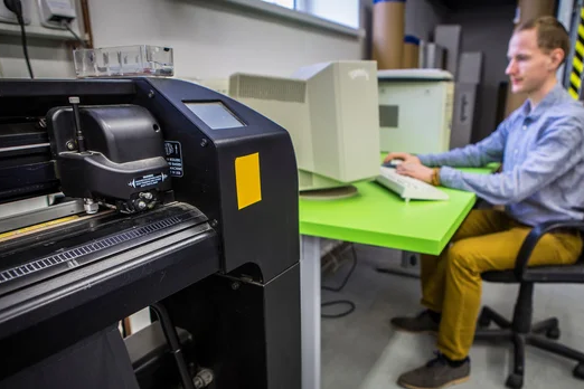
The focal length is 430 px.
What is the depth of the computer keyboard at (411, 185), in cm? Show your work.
Endpoints: (379, 169), (447, 199)
Actual span ~ 24.7 cm
Span in the image = sqrt((447 - 379)**2 + (199 - 169)**2) = 74 px
Distance = focal length * actual span / span in the image = 430 * 24.7 / 74 = 143.5 cm
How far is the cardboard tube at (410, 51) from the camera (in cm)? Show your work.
Endpoints: (411, 34), (410, 68)
Actual span ~ 23.3 cm
Span in the image = sqrt((411 - 410)**2 + (68 - 34)**2) = 34 px
Distance = focal length * actual span / span in the image = 430 * 23.3 / 34 = 294.7 cm
